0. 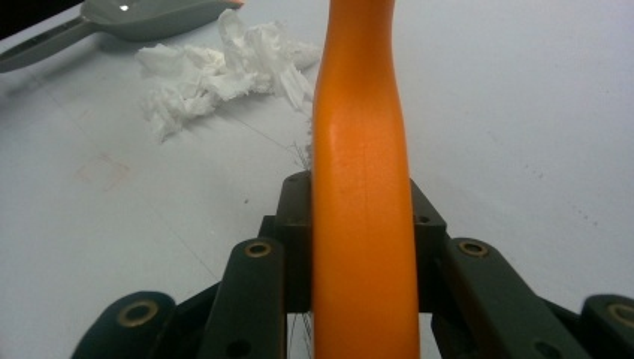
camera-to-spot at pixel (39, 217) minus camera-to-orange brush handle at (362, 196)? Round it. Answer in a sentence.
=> From the camera, the spot at pixel (39, 217) is more distant than the orange brush handle at (362, 196) by 0.17 m.
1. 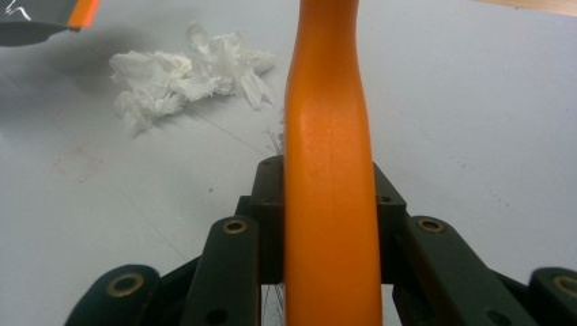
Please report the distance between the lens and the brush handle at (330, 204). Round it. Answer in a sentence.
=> Relative to the camera, the brush handle at (330, 204) sits at a depth of 0.07 m.
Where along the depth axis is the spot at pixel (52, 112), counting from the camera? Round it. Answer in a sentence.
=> By my estimate, the spot at pixel (52, 112) is 0.31 m from the camera.
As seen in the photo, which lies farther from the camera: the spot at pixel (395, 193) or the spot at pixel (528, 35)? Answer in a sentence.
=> Comparing the spot at pixel (528, 35) and the spot at pixel (395, 193), the more distant object is the spot at pixel (528, 35).
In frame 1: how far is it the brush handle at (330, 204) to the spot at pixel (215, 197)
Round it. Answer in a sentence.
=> The spot at pixel (215, 197) lies at a distance from the brush handle at (330, 204) of about 0.16 m.
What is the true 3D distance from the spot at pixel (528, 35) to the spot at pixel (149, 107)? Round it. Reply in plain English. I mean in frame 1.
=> Straight-line distance, the spot at pixel (528, 35) to the spot at pixel (149, 107): 0.36 m.
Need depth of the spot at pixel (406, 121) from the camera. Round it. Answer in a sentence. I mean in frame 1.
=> The camera is separated from the spot at pixel (406, 121) by 0.23 m.
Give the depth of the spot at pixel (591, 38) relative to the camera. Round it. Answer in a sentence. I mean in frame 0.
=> Along the camera's viewing axis, the spot at pixel (591, 38) is 0.25 m out.
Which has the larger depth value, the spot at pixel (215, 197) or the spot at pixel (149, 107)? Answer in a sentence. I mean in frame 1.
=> Of the pair the spot at pixel (215, 197) and the spot at pixel (149, 107), the one farther out is the spot at pixel (149, 107).
